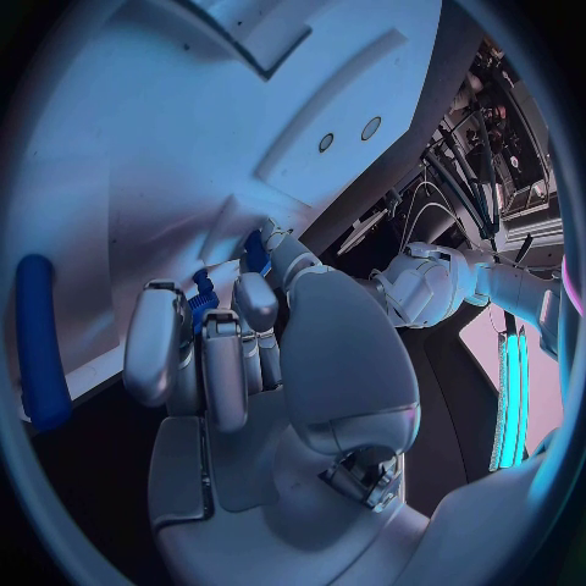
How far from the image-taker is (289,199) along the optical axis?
132 mm

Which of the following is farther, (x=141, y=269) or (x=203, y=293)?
(x=203, y=293)

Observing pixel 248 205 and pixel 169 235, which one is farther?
pixel 248 205

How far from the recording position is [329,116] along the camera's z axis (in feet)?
0.23

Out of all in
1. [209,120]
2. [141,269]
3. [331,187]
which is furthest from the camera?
[331,187]

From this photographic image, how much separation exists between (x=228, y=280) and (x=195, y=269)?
0.225ft

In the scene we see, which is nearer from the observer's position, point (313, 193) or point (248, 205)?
point (248, 205)

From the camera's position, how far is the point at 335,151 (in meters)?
0.10

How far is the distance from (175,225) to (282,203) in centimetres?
8.4

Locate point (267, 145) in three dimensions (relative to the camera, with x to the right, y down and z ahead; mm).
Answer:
(-11, -63, 75)

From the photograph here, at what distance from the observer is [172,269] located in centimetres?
9.7

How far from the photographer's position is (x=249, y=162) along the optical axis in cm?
7.7

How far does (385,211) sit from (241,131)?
1.55 metres

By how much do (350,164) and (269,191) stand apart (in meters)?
0.09

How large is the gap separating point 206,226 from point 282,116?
67 mm

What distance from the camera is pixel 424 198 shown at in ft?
3.34

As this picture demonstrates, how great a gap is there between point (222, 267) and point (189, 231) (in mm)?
70

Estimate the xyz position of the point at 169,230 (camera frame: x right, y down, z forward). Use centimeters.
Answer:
(-6.3, -2.7, 7.2)

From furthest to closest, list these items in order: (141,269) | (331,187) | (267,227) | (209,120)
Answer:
(331,187) → (267,227) → (141,269) → (209,120)

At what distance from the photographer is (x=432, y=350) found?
184.0cm

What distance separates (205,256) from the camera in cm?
10.9

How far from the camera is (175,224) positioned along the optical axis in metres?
0.07

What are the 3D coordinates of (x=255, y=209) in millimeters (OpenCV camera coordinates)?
(-22, -46, 105)
